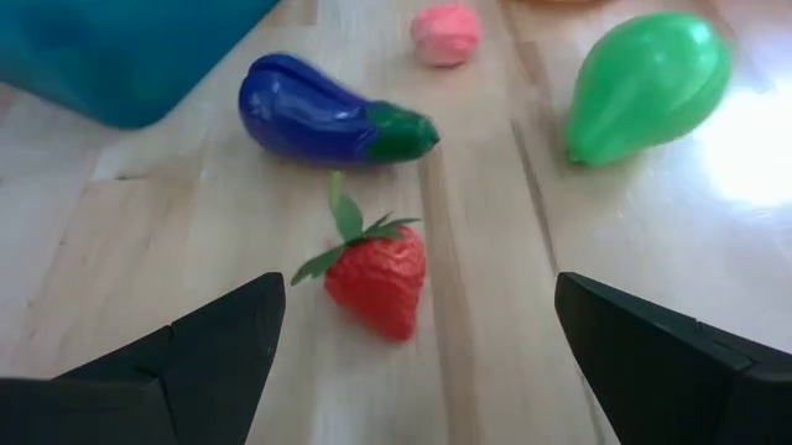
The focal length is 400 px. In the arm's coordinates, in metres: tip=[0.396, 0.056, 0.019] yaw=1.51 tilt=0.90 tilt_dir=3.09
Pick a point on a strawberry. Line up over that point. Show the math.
Strawberry: pixel (376, 278)
Spot straight below the gripper: (427, 319)
Gap right in the picture: about -0.015 m
Gap up in the picture: about 0.004 m
Picture right, in the arm's axes = (cos(yaw), sin(yaw)) = (cos(1.51), sin(1.51)) = (0.061, 0.998)
Picture up, in the arm's axes = (-sin(yaw), cos(yaw)) = (-0.998, 0.061)
Move = gap right * picture right + gap up * picture up = -0.015 * (0.061, 0.998) + 0.004 * (-0.998, 0.061) = (-0.005, -0.015) m
Target = tip + move = (0.396, 0.056) + (-0.005, -0.015) = (0.391, 0.041) m
Distance to move = sqrt((-0.005)^2 + (-0.015)^2) = 0.016 m
Lined up already (within 0.02 m)? 0.016 < 0.02, so yes
